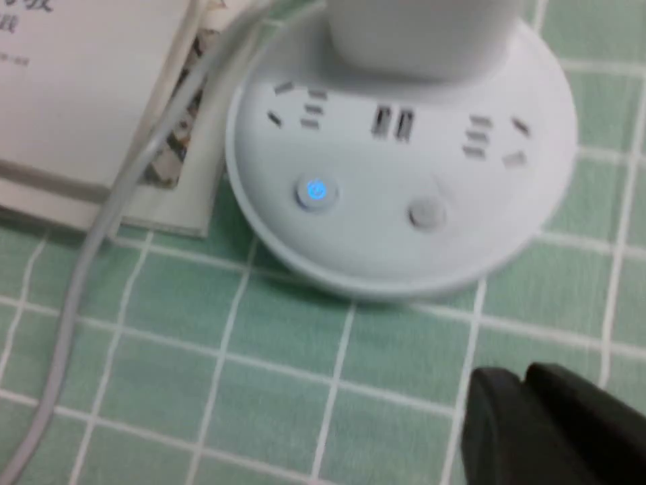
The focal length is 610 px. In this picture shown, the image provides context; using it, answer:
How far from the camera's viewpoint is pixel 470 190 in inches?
9.07

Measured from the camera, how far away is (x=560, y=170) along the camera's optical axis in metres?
0.232

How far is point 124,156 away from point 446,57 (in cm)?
12.8

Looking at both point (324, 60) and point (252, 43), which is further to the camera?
point (252, 43)

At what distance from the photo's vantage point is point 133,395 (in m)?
0.252

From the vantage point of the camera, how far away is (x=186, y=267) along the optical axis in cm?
26.3

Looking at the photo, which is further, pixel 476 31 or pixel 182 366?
pixel 182 366

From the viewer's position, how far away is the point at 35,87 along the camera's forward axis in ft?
0.816

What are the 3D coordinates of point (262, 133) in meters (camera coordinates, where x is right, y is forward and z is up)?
(-0.024, 0.243, 0.043)

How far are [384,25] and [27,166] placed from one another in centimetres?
14.9

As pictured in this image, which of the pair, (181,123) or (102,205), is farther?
(181,123)

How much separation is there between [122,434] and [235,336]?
0.062m

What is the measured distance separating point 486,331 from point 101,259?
0.168 metres

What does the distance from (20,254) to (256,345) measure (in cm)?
11.7

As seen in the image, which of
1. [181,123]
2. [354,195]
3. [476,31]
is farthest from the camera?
[181,123]

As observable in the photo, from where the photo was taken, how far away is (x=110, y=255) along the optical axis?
0.267m

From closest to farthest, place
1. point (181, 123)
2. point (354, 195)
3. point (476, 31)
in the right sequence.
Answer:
point (476, 31), point (354, 195), point (181, 123)

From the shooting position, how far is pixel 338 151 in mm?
238

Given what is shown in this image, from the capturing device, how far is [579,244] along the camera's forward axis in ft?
0.838

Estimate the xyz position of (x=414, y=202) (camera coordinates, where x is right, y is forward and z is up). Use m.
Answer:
(0.034, 0.231, 0.015)

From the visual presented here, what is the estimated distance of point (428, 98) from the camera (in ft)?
0.789

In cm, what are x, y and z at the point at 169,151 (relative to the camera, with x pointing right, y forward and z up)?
(-6.9, 27.2, 4.1)

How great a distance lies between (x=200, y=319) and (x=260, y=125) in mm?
85
